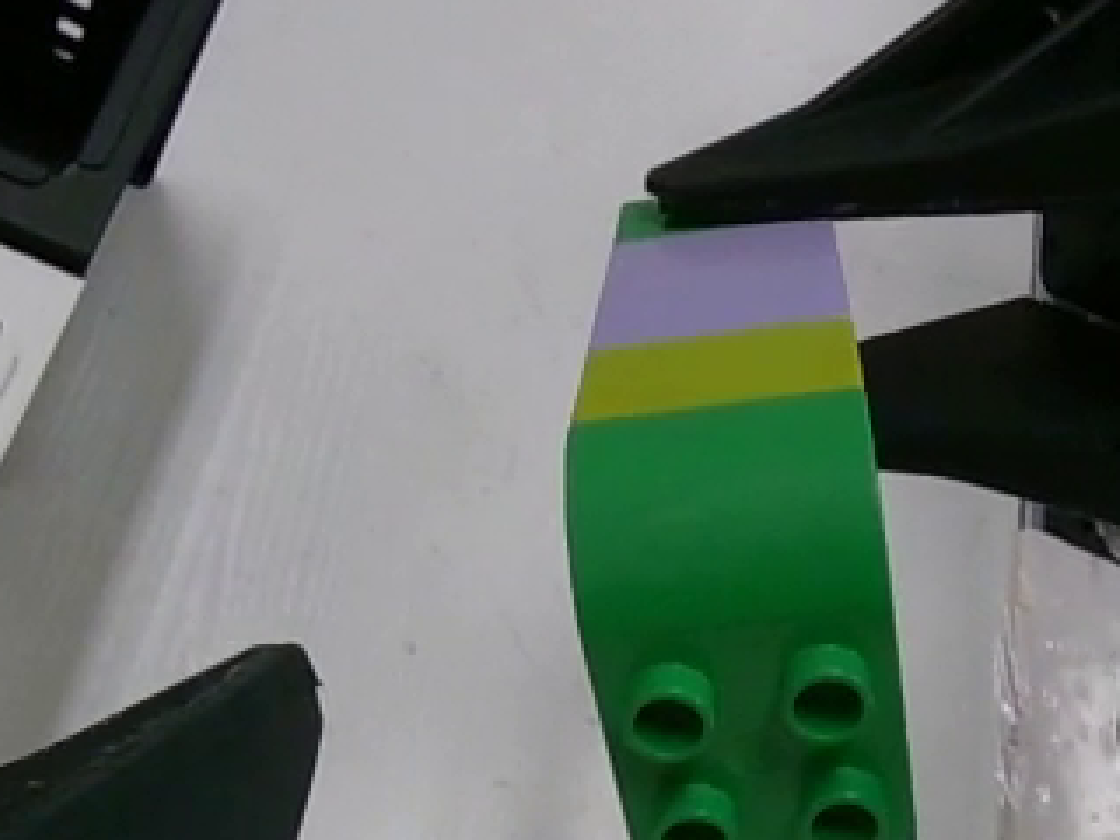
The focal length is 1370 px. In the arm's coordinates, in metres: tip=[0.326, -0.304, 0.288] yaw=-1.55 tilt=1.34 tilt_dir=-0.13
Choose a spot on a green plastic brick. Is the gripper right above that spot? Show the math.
Green plastic brick: pixel (726, 530)
Where the gripper would land: (709, 672)
Offset right in the image ~ -0.007 m
Offset up in the image ~ 0.010 m
Image right, in the arm's axes = (cos(yaw), sin(yaw)) = (cos(-1.55), sin(-1.55)) = (0.021, -1.000)
Image up, in the arm's axes = (-sin(yaw), cos(yaw)) = (1.000, 0.021)
Move = offset right * image right + offset up * image up = -0.007 * (0.021, -1.000) + 0.010 * (1.000, 0.021) = (0.010, 0.007) m
Goal = tip + move = (0.326, -0.304) + (0.010, 0.007) = (0.336, -0.297) m
Length of the move = sqrt(0.010**2 + 0.007**2) = 0.012 m
Lined up (within 0.02 m)? 0.012 < 0.02, so yes
